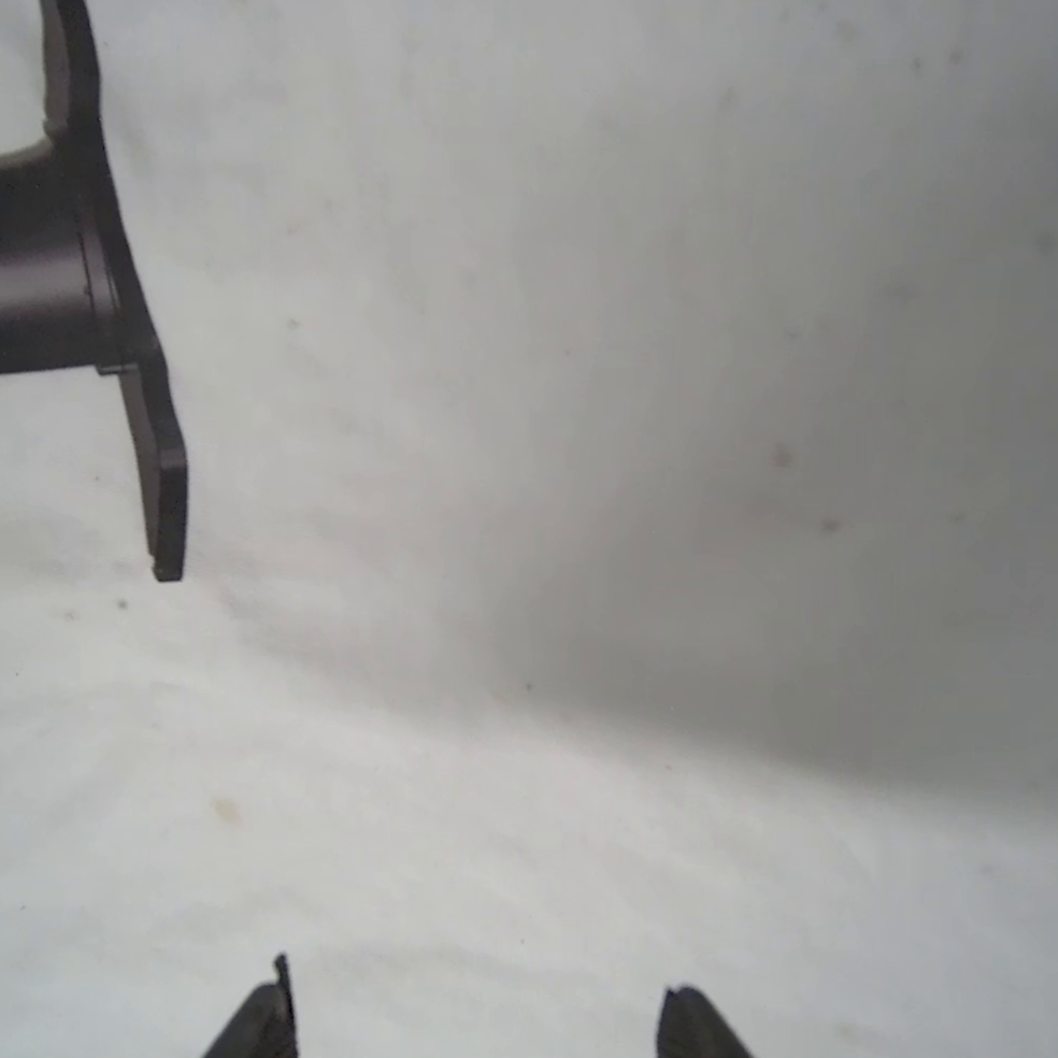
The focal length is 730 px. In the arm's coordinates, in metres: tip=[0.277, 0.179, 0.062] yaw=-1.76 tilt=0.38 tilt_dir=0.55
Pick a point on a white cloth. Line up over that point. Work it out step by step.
White cloth: pixel (819, 360)
Where the gripper would land: (529, 825)
Gap right in the image ≈ 0.045 m
Gap up in the image ≈ 0.082 m
Image right, in the arm's axes = (cos(yaw), sin(yaw)) = (cos(-1.76), sin(-1.76)) = (-0.188, -0.982)
Image up, in the arm's axes = (-sin(yaw), cos(yaw)) = (0.982, -0.188)
Move = gap right × image right + gap up × image up = 0.045 × (-0.188, -0.982) + 0.082 × (0.982, -0.188) = (0.072, -0.060) m
New position = tip + move = (0.277, 0.179) + (0.072, -0.060) = (0.349, 0.119) m
Length of the move = √(0.072² + (-0.060)²) = 0.094 m
Already lined up (within 0.02 m)? 0.094 ≥ 0.02, so no
